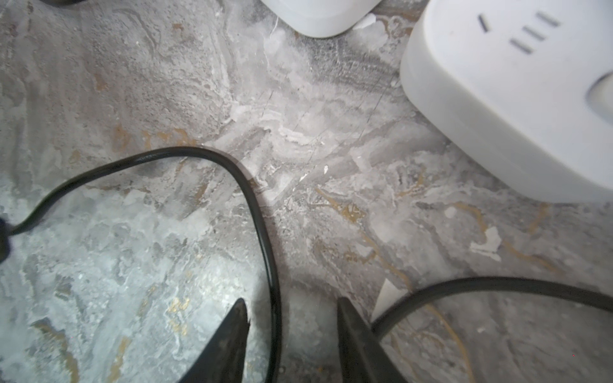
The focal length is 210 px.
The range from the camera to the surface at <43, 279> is 12.6 centimeters.
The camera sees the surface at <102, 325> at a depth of 11.6 centimeters.
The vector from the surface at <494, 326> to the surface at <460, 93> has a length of 8.9 centimeters.
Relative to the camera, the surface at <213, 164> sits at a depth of 11.9 centimeters.
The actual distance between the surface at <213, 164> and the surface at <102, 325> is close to 10.1 centimeters.
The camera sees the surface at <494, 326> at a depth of 8.9 centimeters.
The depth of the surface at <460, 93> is 7.7 centimeters.
